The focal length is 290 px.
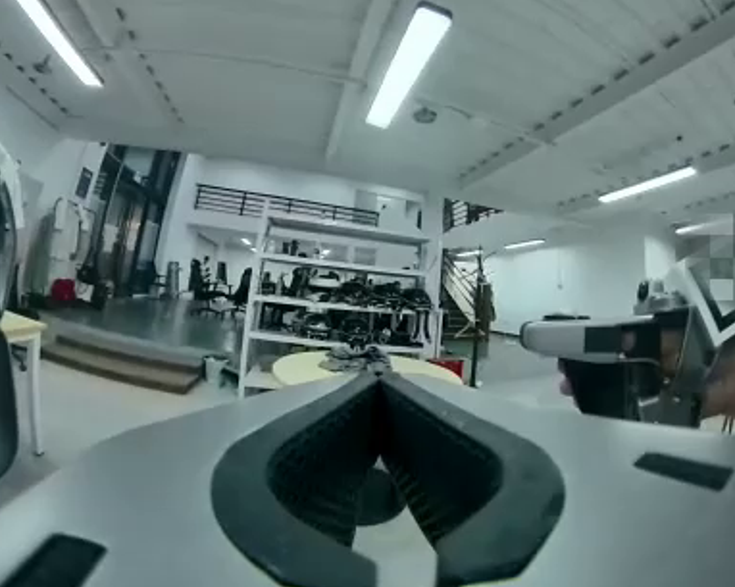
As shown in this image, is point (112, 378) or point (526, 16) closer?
point (526, 16)

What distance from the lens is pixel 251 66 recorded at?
180.4 centimetres

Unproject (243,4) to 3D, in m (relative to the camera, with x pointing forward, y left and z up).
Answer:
(1.191, 0.813, 1.775)

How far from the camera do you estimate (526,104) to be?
1958 mm

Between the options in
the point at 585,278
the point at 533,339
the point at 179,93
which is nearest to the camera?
the point at 533,339

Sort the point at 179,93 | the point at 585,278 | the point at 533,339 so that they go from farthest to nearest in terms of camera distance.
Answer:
the point at 585,278 > the point at 179,93 > the point at 533,339

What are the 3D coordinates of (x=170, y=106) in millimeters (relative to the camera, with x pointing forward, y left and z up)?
(2353, 2164, 1913)

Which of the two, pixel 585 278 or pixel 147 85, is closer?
pixel 147 85

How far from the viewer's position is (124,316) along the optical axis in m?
3.77

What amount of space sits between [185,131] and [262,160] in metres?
1.05

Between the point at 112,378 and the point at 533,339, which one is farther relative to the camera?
the point at 112,378

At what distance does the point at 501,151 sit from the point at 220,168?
588.3cm

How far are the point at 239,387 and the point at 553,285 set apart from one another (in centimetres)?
586.7

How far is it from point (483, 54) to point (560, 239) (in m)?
4.91

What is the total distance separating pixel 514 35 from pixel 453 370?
9.631 ft

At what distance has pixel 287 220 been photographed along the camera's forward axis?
2.88 metres

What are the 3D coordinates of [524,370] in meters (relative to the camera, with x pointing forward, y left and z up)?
(4.413, -2.502, -1.315)

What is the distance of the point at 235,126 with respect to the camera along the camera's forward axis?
278.6 cm

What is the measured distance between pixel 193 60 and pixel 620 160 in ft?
14.74

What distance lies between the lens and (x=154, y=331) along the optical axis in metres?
3.43

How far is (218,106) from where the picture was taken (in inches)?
94.74

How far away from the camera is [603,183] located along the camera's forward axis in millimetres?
3105

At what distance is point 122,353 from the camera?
102.03 inches
